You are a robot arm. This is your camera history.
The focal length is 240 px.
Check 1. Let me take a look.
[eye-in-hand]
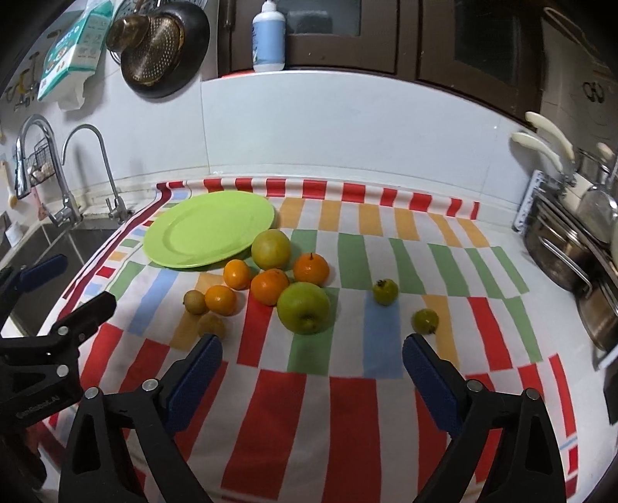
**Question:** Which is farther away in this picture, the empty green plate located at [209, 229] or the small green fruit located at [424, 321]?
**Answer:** the empty green plate

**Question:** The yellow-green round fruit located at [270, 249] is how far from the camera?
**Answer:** 10.5 in

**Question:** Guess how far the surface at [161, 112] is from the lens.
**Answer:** 13.7 in

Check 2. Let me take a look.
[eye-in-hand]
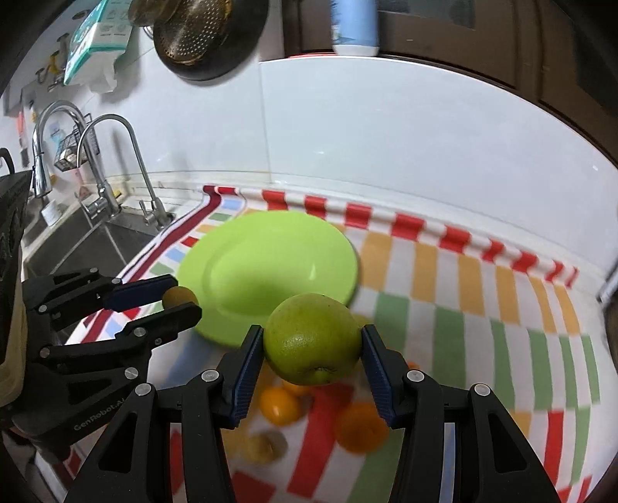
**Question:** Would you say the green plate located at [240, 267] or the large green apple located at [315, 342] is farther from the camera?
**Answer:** the green plate

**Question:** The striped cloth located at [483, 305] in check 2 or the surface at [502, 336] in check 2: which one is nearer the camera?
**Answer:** the surface at [502, 336] in check 2

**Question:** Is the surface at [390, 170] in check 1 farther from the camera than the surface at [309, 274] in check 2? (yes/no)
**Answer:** yes

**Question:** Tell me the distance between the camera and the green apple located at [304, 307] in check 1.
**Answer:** 8.1 in

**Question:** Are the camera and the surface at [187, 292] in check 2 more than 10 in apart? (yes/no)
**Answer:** no

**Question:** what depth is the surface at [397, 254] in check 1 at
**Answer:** 12.9 in

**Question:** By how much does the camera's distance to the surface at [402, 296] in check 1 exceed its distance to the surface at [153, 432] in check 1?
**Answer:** 8.8 in

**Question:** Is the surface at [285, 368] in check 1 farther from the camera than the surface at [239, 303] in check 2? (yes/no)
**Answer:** no

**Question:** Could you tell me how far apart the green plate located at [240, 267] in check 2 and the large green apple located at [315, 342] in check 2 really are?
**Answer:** 8.6 in

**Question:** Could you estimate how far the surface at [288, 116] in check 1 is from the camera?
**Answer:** 14.4 in

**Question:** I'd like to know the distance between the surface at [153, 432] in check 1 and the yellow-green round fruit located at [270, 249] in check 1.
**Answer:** 9.2 in

